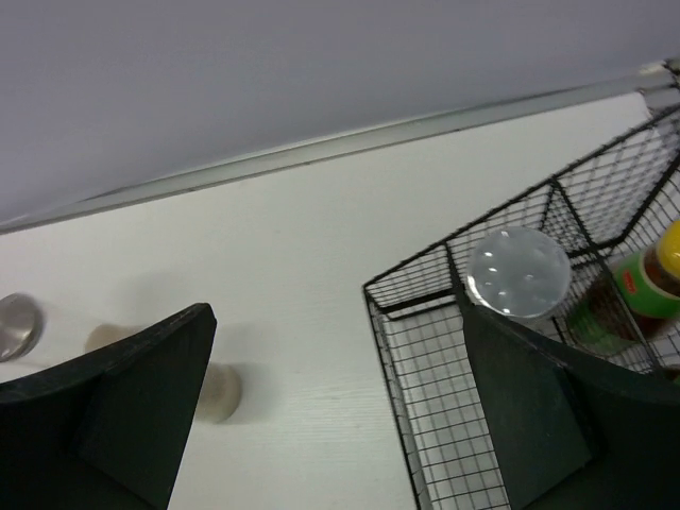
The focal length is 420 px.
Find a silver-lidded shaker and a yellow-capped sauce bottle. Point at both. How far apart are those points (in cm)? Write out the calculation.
Silver-lidded shaker: pixel (16, 326), depth ≈ 39.7 cm
Yellow-capped sauce bottle: pixel (648, 281), depth ≈ 21.3 cm
Gap across the image ≈ 47.1 cm
Depth gap = 39.7 − 21.3 = 18.4 cm
Total distance = √(gap across the image² + depth gap²) = √(47.1² + 18.4²) = 50.6 cm
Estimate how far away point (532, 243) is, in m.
0.244
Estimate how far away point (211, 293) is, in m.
0.526
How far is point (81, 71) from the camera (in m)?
0.455
